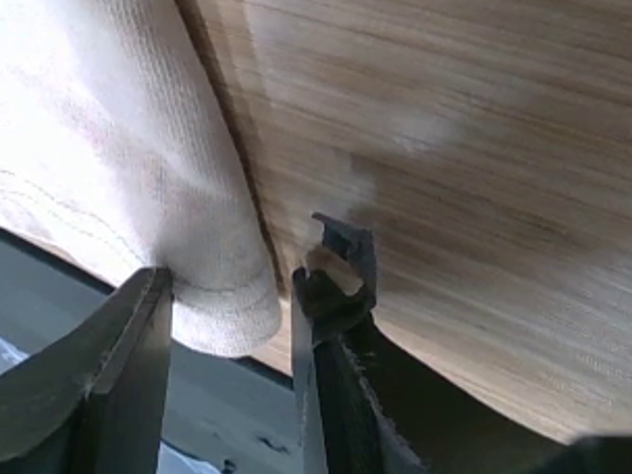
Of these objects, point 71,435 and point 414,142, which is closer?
point 71,435

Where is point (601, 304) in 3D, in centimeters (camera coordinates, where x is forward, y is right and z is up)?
(11.0, 3.7, -0.9)

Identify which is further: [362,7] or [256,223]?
[256,223]

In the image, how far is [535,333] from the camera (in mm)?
125

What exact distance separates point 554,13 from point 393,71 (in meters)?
0.022

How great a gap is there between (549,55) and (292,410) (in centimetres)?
14.9

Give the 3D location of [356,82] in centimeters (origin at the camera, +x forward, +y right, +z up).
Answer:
(10.1, 0.5, 1.9)

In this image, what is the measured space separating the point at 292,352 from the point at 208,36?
91mm

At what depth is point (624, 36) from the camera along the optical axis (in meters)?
0.076

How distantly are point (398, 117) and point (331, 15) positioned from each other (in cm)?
1.6

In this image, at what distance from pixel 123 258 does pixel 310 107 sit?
2.94 inches

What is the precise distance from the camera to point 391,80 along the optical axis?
0.318 feet

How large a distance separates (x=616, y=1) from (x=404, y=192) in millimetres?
45

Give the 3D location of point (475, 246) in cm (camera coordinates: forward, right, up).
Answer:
(11.5, 2.2, -0.1)

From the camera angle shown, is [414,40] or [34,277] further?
[34,277]

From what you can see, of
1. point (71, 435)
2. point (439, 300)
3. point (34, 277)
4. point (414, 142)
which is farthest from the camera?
point (34, 277)

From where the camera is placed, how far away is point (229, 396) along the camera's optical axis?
23.1 cm

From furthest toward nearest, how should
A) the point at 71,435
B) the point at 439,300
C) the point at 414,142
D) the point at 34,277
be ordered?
the point at 34,277 > the point at 439,300 > the point at 414,142 > the point at 71,435

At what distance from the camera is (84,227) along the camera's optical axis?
0.554 feet

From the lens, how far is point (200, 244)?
0.456 ft

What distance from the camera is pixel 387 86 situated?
98 mm

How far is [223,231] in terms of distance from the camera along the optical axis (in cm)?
13.6

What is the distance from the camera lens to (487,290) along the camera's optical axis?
0.122 meters
